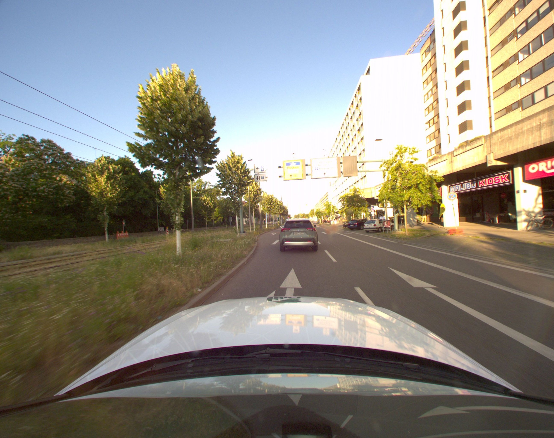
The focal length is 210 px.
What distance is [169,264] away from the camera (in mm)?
6323

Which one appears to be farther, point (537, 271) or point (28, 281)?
point (537, 271)

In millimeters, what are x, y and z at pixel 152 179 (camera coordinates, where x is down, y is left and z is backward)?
(-7313, 24505, -39694)

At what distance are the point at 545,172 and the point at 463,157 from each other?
15.8 ft

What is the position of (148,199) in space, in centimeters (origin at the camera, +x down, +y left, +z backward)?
(-306, 2245, -3508)

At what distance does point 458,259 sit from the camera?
7.51 meters

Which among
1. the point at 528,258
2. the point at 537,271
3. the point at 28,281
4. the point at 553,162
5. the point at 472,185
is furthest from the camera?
the point at 472,185

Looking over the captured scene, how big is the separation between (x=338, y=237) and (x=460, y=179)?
14.0m

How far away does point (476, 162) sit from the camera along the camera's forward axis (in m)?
15.2

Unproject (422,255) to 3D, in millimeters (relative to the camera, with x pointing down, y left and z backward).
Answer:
(1534, -5789, -8504)

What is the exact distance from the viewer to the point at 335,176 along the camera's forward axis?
19.8 metres

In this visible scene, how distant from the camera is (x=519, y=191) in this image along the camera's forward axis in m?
13.8

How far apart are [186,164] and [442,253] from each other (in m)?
11.0

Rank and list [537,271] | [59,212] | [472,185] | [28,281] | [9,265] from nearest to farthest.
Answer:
[28,281]
[537,271]
[9,265]
[472,185]
[59,212]

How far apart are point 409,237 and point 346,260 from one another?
9.64 m

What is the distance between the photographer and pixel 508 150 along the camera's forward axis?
12873 millimetres

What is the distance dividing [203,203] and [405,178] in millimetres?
32759

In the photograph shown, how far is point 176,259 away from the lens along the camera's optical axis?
6.85 meters

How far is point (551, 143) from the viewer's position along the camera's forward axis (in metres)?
12.4

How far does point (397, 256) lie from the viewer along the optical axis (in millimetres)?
8285

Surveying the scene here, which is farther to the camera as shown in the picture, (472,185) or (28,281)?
(472,185)

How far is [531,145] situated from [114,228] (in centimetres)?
4578

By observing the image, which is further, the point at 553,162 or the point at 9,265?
the point at 553,162
